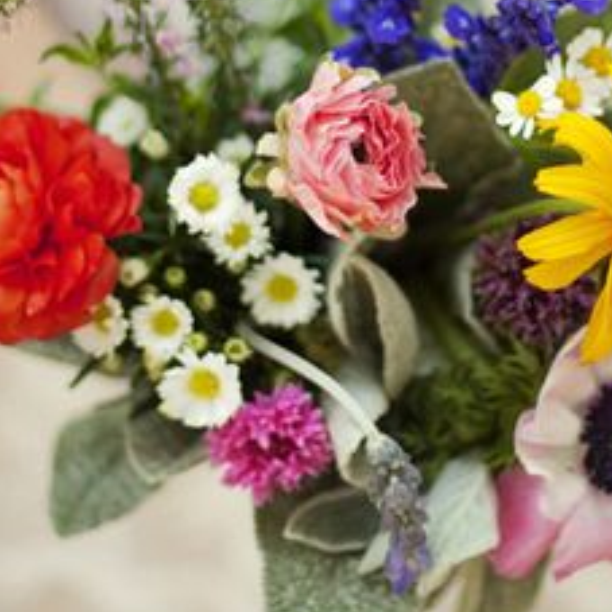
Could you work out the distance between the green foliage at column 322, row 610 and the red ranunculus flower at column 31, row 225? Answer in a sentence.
The estimated distance from the red ranunculus flower at column 31, row 225 to the green foliage at column 322, row 610 is 12.8 cm.
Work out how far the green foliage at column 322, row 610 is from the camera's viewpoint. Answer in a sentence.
The depth at the green foliage at column 322, row 610 is 64.4 cm.
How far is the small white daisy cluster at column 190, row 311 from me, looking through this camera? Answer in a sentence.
The camera sees the small white daisy cluster at column 190, row 311 at a depth of 65.3 cm.
